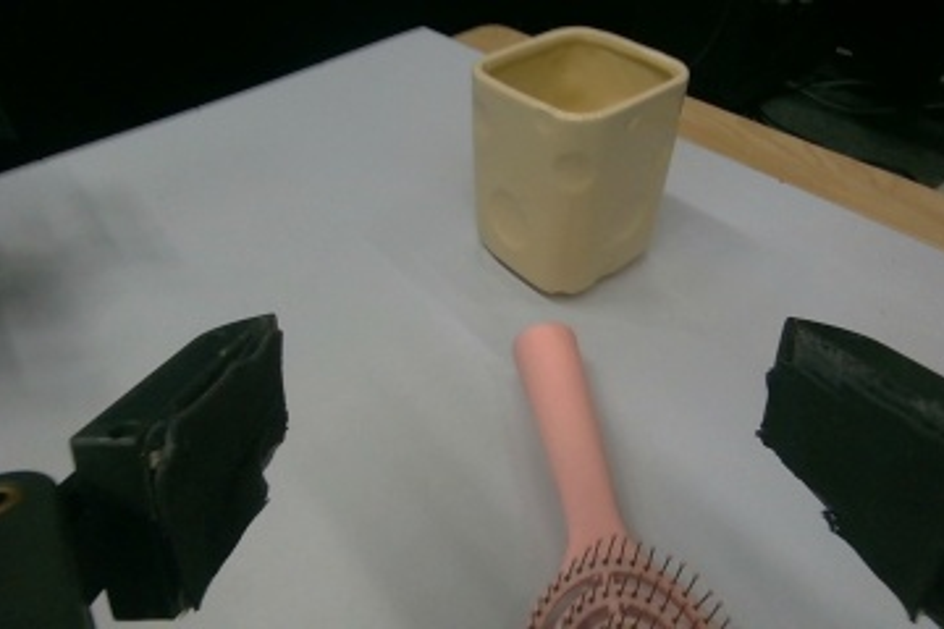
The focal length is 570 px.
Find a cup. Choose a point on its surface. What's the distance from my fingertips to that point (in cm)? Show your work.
Where the fingertips would meet: pixel (510, 357), depth ~ 11.2 cm
Cup: pixel (575, 158), depth ~ 24.1 cm
Ahead = object depth - fingertip depth = 24.1 - 11.2 = 12.9 cm
Right of the fingertips ~ 3.8 cm
Down from the fingertips ~ -7.5 cm
Straight-line distance = sqrt(ahead**2 + right**2 + down**2) = sqrt(12.9**2 + 3.8**2 + (-7.5)**2) = 15.4 cm
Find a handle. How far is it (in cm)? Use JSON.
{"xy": [562, 418], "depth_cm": 23.0}
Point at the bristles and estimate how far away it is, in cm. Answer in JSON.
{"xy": [625, 593], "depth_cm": 18.8}
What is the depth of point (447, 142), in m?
0.425
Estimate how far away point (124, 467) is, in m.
0.060
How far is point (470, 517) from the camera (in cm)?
23.0
